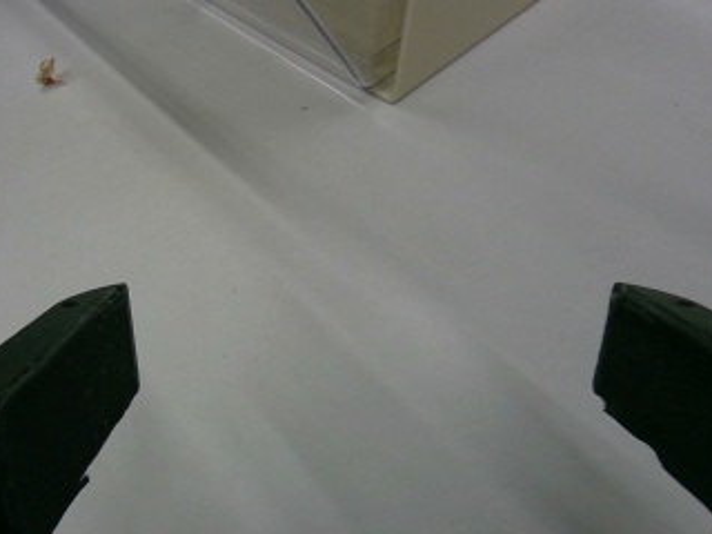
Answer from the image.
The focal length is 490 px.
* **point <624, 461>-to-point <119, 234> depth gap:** 4.8 cm.
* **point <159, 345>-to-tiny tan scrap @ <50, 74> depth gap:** 7.7 cm.
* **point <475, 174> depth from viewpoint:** 16.5 cm.
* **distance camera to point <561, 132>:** 17.2 cm.
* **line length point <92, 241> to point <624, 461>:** 16.8 cm.
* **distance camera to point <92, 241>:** 16.1 cm.
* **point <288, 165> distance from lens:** 17.3 cm.
